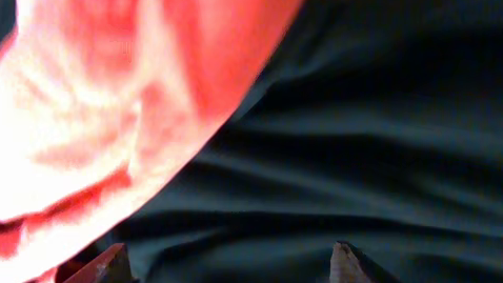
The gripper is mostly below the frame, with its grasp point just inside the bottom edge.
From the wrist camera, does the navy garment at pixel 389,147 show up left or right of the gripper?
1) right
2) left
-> 1
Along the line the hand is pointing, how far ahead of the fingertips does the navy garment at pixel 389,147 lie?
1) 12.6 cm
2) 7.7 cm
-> 2
